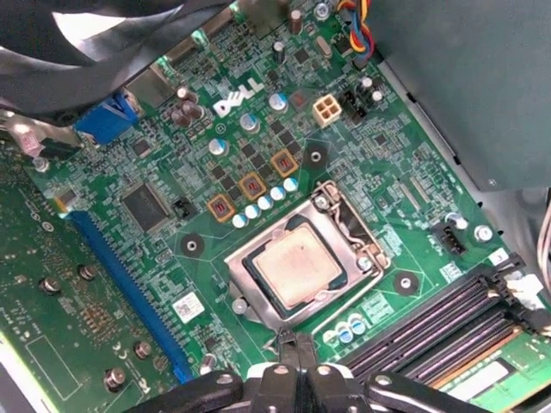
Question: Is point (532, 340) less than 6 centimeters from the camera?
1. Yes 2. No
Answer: 2

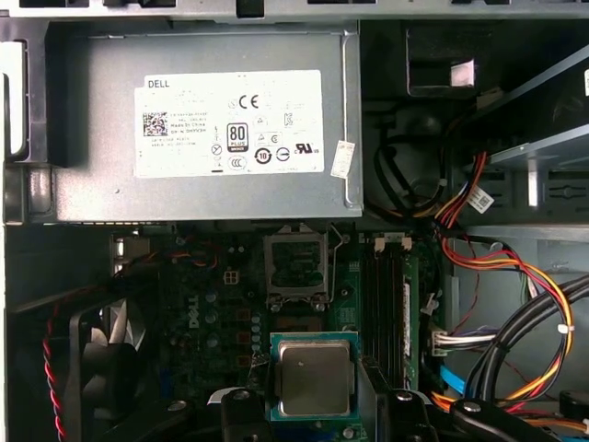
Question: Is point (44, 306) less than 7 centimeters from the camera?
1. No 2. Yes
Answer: 1

